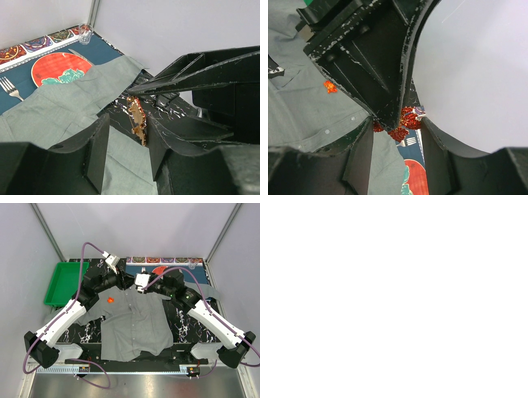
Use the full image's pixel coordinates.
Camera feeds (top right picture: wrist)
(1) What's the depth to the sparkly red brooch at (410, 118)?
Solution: ~14.2 centimetres
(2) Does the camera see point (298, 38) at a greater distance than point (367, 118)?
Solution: Yes
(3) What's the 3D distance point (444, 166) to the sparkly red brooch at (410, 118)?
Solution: ~7.0 centimetres
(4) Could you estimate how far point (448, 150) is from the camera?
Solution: ~7.3 centimetres
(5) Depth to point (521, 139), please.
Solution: ~47.8 centimetres
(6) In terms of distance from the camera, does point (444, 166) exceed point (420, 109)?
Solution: No
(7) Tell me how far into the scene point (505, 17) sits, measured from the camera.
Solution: ~48.5 centimetres
